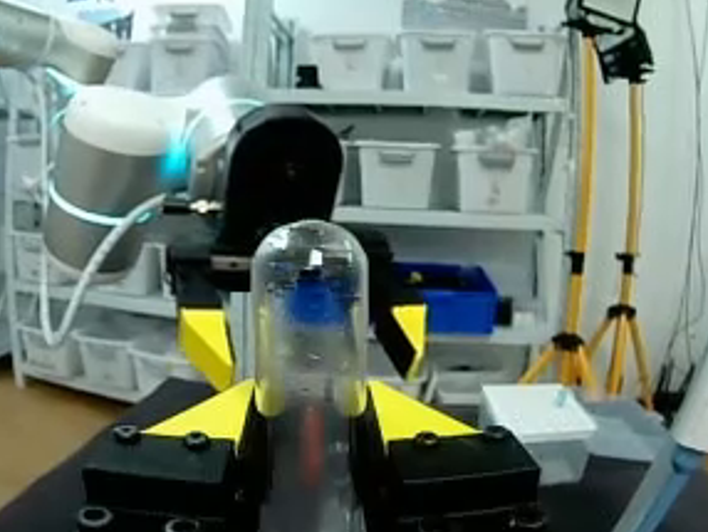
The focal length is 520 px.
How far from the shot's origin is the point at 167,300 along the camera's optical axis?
2.007m

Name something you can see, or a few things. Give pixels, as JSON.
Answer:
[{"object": "tube", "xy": [310, 364]}]

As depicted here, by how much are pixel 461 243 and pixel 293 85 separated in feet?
3.364

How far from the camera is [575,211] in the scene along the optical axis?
65.97 inches

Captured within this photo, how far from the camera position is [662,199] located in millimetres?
2167

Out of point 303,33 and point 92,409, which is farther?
point 303,33

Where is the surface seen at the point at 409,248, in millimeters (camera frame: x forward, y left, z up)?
(2357, -252, 77)

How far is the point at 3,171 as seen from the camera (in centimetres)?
222.2

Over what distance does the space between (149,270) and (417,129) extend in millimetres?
1256

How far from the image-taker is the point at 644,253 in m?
2.205

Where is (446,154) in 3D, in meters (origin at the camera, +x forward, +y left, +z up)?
(2.168, -0.399, 0.468)

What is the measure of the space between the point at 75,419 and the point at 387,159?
65.44 inches

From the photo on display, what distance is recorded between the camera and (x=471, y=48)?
172.8 centimetres

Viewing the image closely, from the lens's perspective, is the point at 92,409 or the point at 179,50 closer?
the point at 179,50

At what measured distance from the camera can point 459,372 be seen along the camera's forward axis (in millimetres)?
2090

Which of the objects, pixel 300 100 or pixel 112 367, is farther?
pixel 112 367

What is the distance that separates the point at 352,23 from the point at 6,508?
2.312 meters

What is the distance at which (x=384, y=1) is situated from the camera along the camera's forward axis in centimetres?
218.4
